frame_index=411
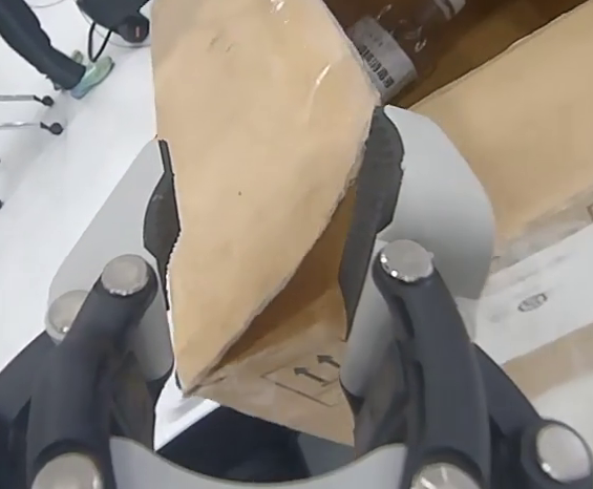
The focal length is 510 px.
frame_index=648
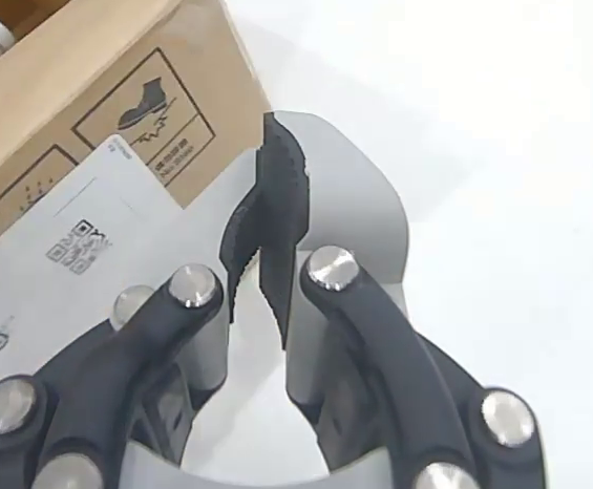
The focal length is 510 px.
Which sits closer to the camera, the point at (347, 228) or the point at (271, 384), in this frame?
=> point at (347, 228)
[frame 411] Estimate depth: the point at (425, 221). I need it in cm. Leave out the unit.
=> 9.4
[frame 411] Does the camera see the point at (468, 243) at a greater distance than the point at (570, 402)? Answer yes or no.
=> no
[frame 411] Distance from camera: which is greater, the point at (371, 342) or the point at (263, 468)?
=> point at (263, 468)
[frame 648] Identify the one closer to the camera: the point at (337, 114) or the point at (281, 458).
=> point at (281, 458)
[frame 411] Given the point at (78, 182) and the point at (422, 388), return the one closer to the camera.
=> point at (422, 388)
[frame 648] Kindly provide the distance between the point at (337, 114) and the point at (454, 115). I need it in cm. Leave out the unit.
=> 6.7
